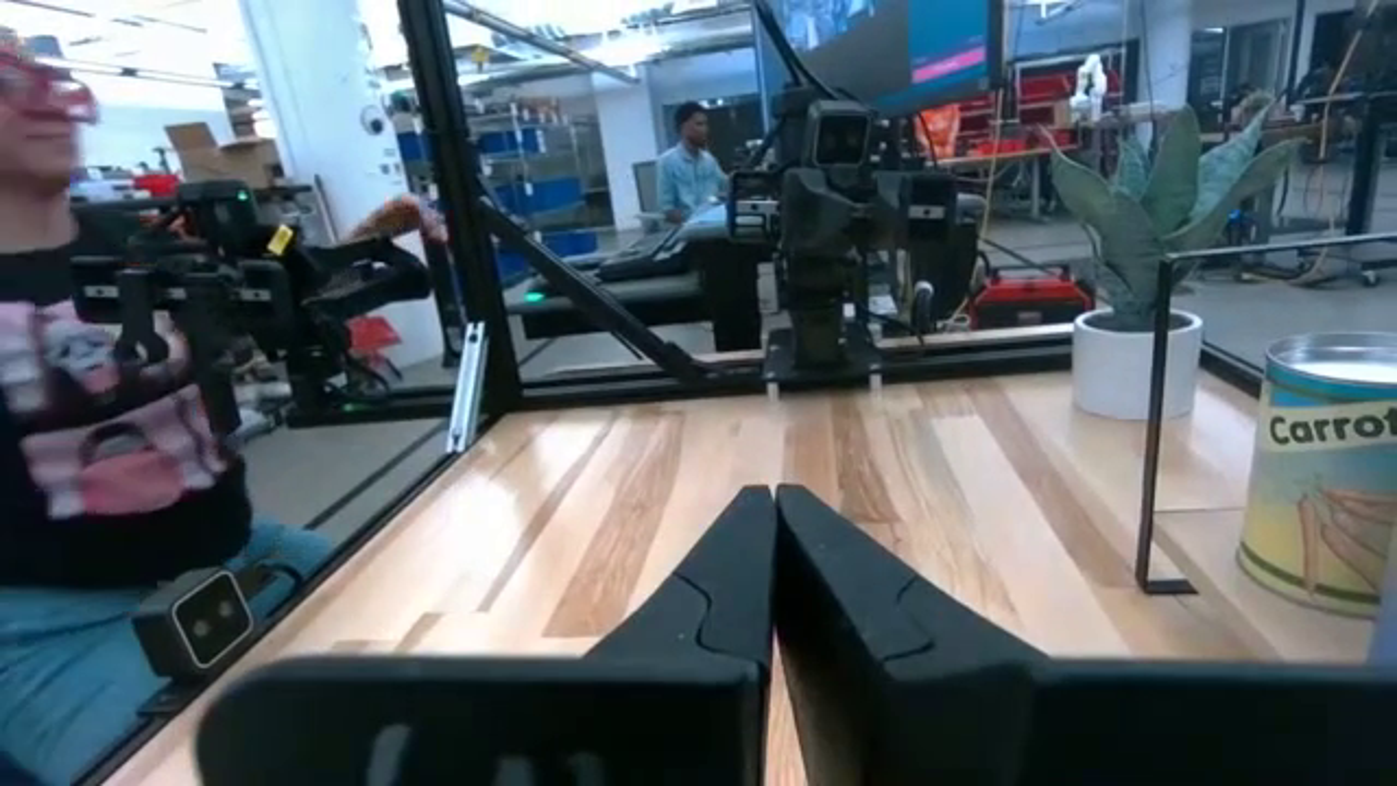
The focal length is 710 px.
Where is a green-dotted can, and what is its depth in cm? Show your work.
Position in the image: (1321, 498)
Edges: (1308, 603), (1346, 335)
Apparent size = √((1346 − 1308)² + (603 − 335)²) = 271 px
Physical size ≈ 11.3 cm
Depth = focal length × physical size / apparent size = 710 × 11.3 / 271 = 29.6 cm
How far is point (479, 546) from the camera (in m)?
0.52
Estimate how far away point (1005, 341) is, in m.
0.79
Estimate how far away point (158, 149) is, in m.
3.21
